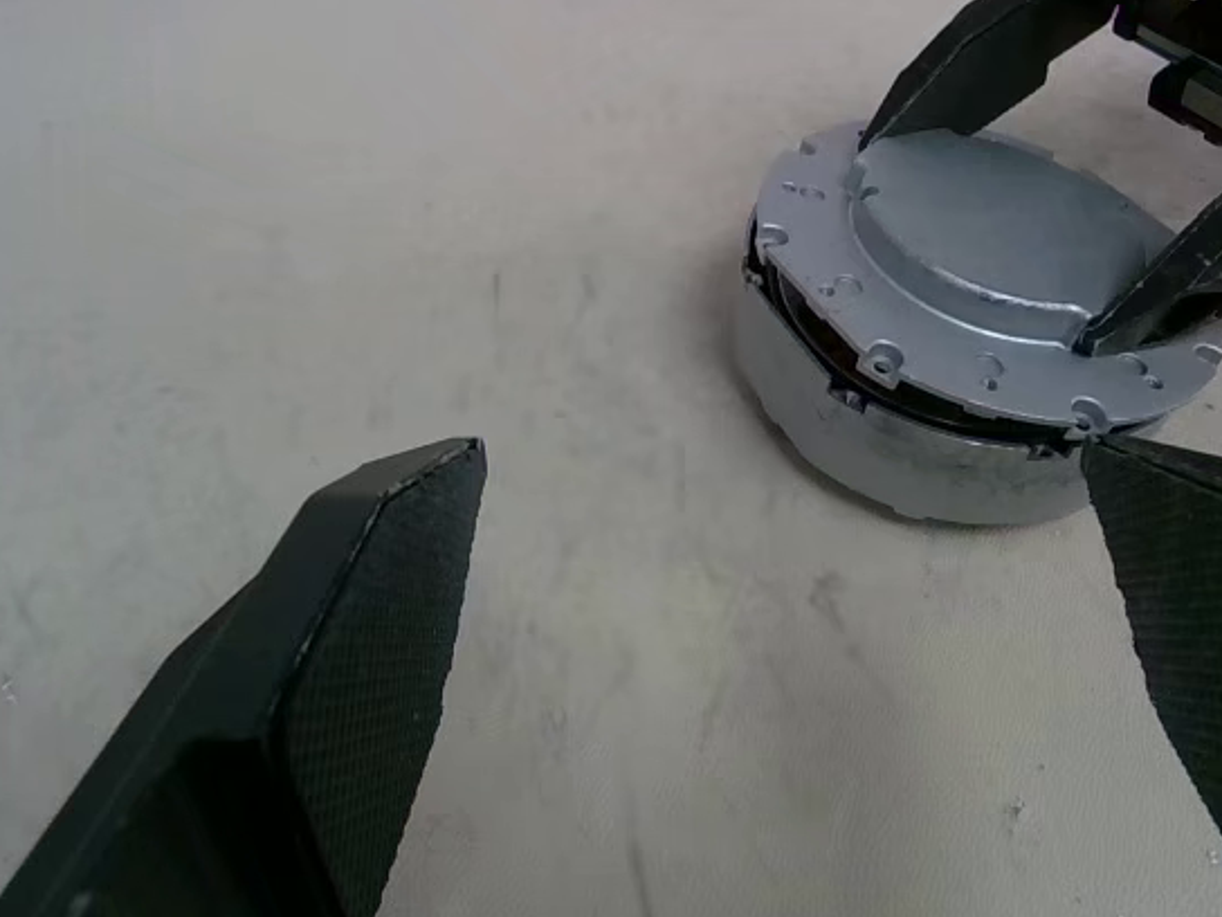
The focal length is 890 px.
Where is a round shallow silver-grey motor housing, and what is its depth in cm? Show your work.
Location: (933, 268)
Opposite edges: (754, 224), (1154, 424)
Apparent size = √((1154 - 754)² + (424 - 224)²) = 447 px
Physical size ≈ 7.8 cm
Distance from the camera = focal length · physical size / apparent size = 890 · 7.8 / 447 = 15.5 cm
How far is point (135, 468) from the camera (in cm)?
16.0
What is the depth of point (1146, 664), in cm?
9.0
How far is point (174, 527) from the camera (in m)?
0.153
